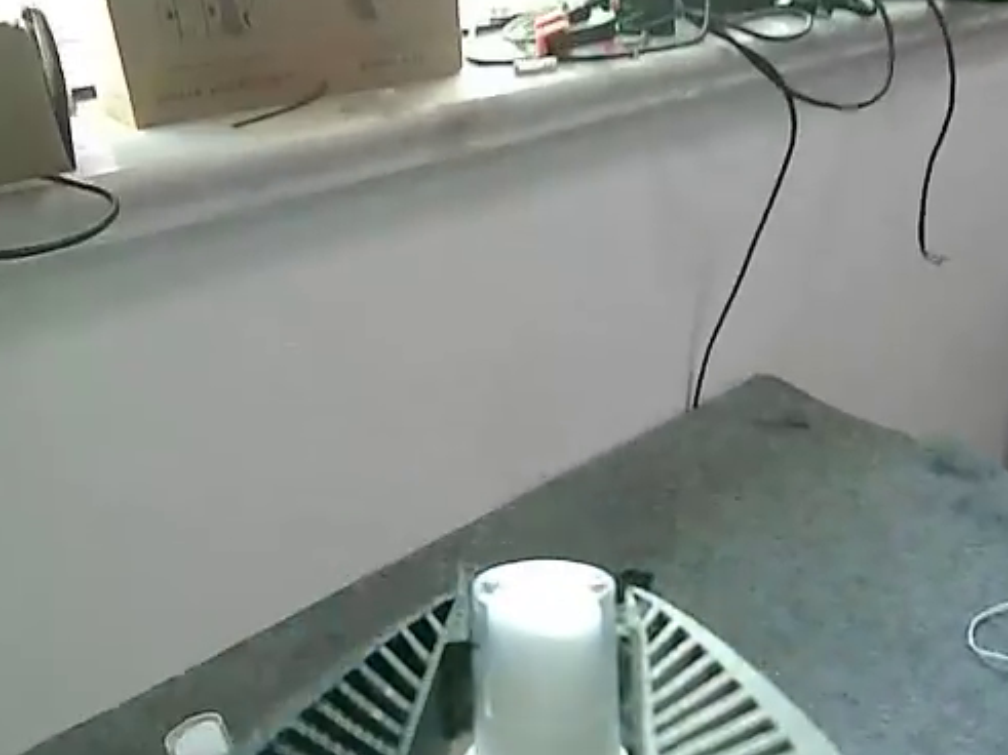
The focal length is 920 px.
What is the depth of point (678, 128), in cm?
59.6
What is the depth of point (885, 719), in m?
0.450
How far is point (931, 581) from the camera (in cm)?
53.5
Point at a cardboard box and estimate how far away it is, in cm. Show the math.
Position in the image: (191, 52)
Endpoints: (99, 56), (460, 56)
Size in pixels = 460 - 99 = 361 px
Actual size ~ 17.9 cm
Distance from the camera = focal length * actual size / size in pixels = 920 * 17.9 / 361 = 45.6 cm
